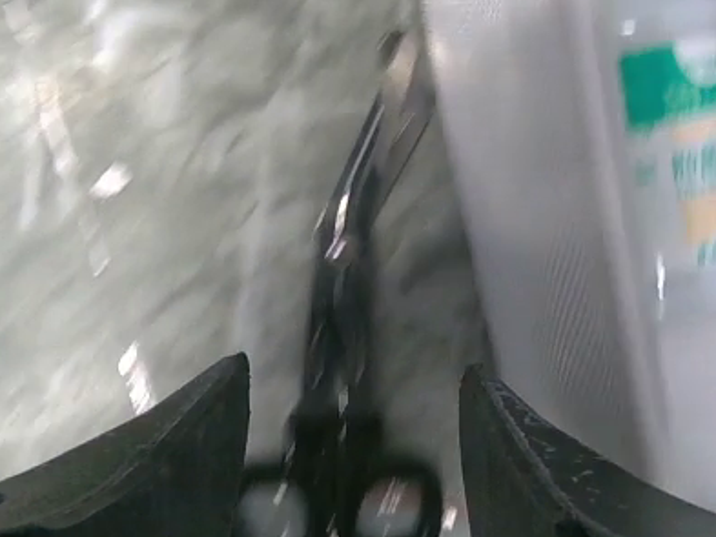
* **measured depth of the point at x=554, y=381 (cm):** 14.3
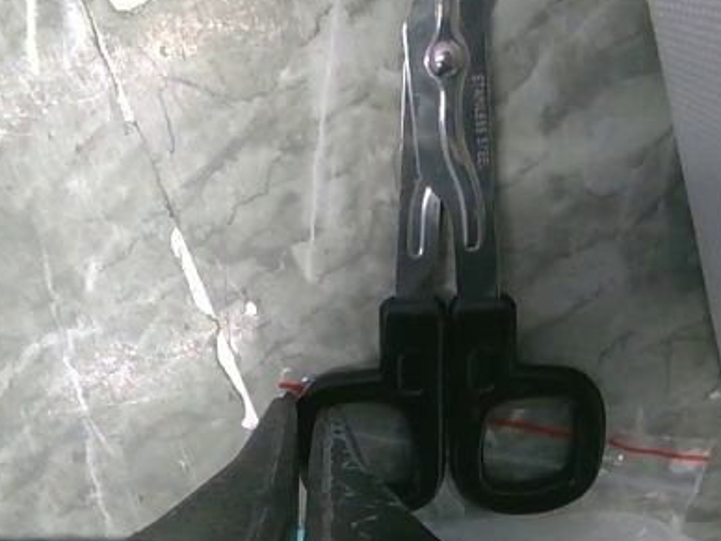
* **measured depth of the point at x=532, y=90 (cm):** 13.3
